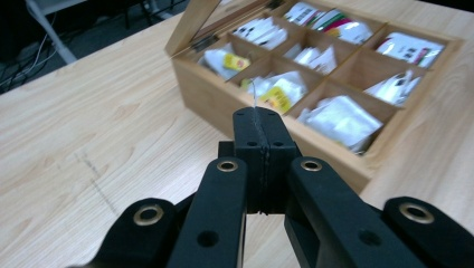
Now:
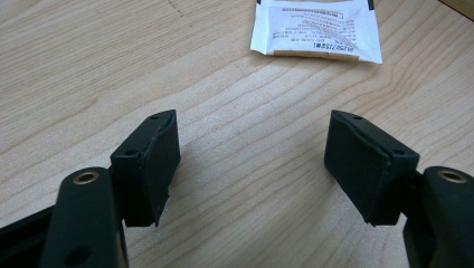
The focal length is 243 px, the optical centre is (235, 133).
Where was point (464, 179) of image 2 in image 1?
on the gripper
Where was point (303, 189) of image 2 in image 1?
out of view
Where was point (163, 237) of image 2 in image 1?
out of view
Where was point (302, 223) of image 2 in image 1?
out of view
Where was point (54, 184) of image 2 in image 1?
out of view
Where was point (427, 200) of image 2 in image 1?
on the gripper
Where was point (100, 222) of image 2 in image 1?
on the gripper
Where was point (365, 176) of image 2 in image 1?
on the gripper
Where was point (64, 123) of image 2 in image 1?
out of view
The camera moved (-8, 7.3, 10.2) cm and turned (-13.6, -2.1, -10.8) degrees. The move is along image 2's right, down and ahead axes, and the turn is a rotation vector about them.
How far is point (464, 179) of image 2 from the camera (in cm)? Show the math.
In image 1: it moves with the camera, so can't triangulate
Estimated depth ≈ 5.5 cm
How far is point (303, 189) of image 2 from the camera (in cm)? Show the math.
In image 1: out of view, so can't triangulate
Estimated depth ≈ 9.9 cm
